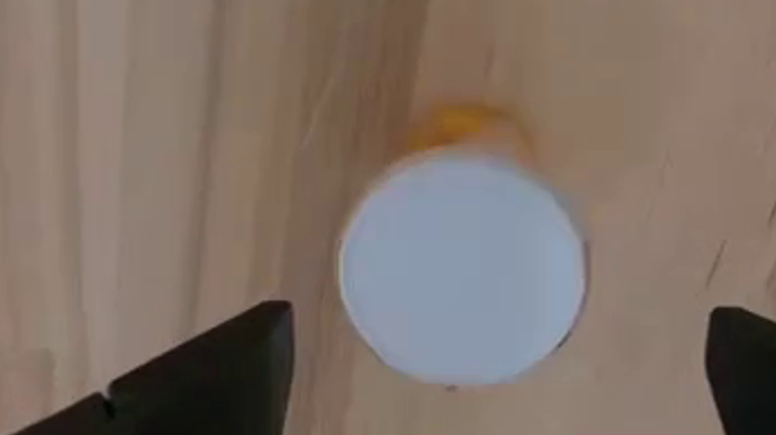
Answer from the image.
Edge to edge, how wide is the white cap? Round it. Reply in plain English.
The white cap has a width of 0.05 meters.

What depth does the camera see the white cap at? Round it. Reply in plain English.
The white cap lies at roughly 0.14 meters from the camera.

